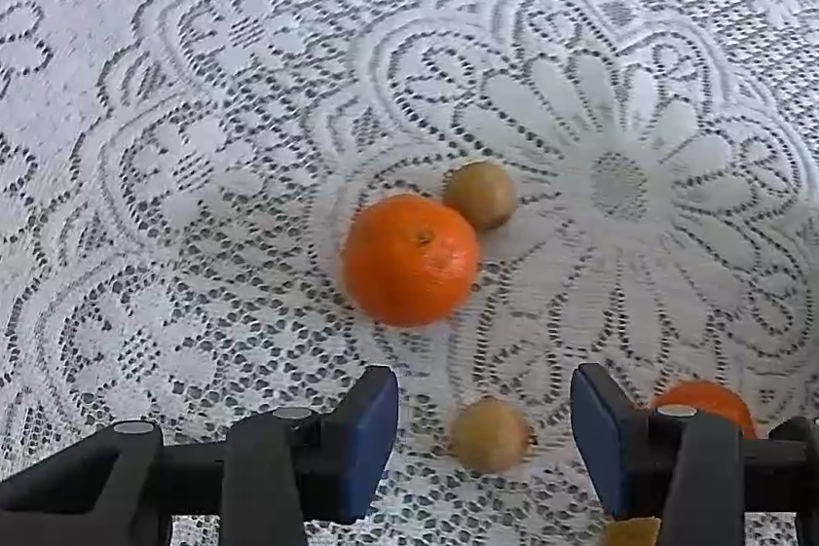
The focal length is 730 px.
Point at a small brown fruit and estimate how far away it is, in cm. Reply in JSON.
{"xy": [487, 435], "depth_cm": 23.1}
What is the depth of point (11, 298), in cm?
22.2
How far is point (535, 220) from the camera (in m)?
0.299
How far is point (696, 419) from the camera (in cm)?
10.4
